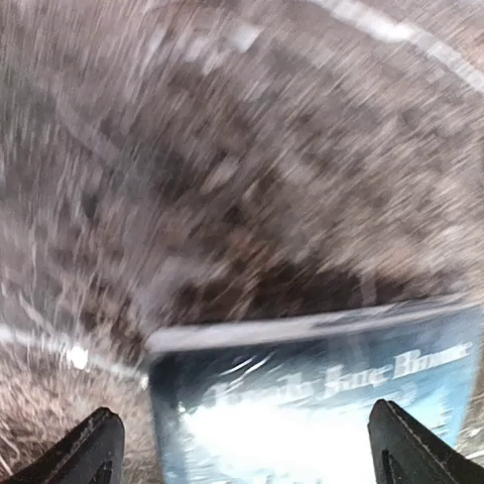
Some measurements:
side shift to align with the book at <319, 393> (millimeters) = 26 to the right
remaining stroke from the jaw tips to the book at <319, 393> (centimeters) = 2.0
